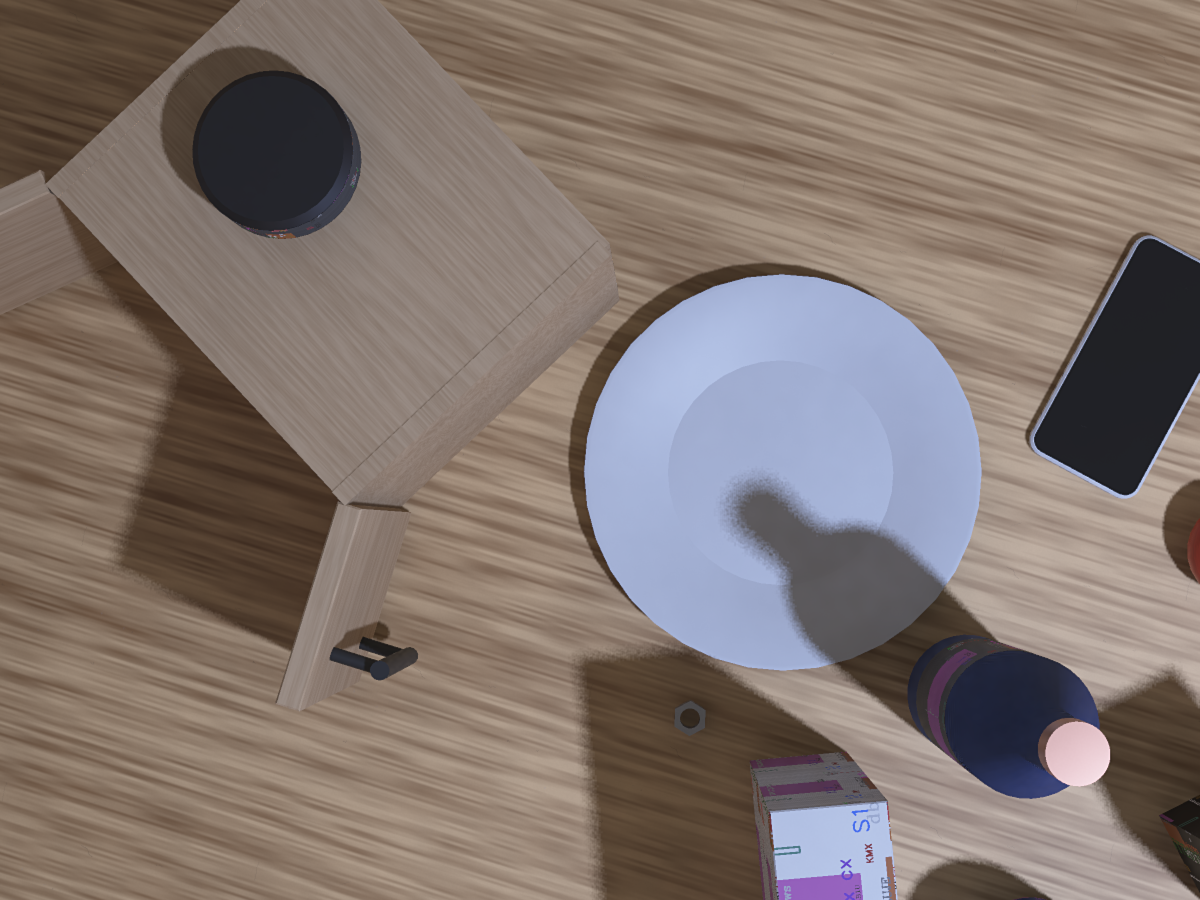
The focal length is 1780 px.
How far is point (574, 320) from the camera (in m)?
1.061
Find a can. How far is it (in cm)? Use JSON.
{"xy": [276, 154], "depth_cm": 93.2}
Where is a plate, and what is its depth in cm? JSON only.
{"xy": [782, 472], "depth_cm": 113.8}
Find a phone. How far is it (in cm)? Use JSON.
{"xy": [1127, 373], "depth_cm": 112.9}
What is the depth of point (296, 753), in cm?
114.5
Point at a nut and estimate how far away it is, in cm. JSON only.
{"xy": [686, 728], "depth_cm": 112.7}
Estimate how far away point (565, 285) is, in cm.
95.8
